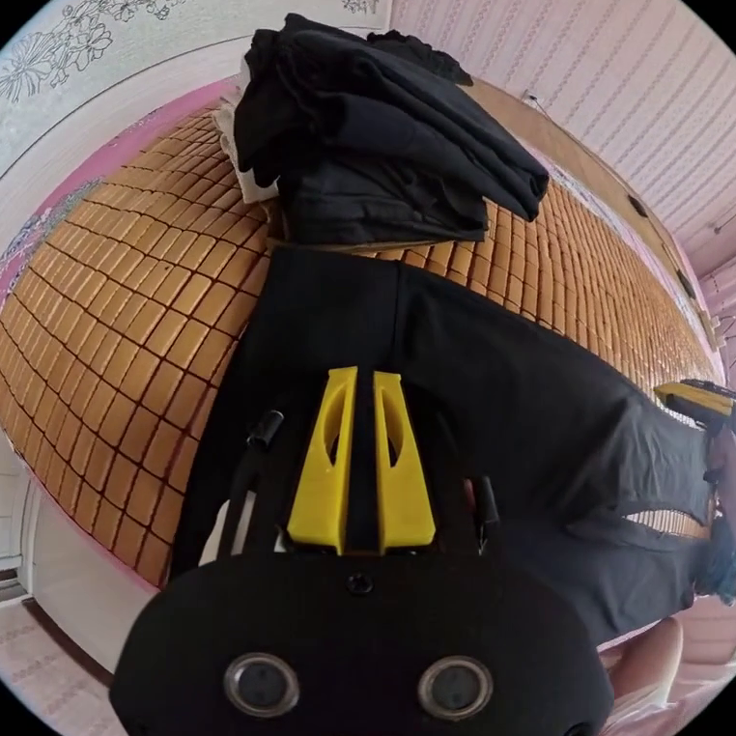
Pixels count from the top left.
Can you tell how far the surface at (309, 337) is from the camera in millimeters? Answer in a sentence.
Seen from the camera, the surface at (309, 337) lies at a depth of 200 mm.

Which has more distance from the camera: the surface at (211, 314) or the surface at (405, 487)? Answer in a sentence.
From the camera's viewpoint, the farther of the surface at (405, 487) and the surface at (211, 314) is the surface at (211, 314).

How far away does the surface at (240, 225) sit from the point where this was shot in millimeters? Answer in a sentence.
From the viewpoint of this photo, the surface at (240, 225) is 228 mm away.

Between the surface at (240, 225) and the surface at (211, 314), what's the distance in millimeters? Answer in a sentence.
From the surface at (240, 225) to the surface at (211, 314) it is 101 mm.

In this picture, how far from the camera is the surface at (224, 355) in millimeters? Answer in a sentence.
The surface at (224, 355) is at a depth of 190 mm.

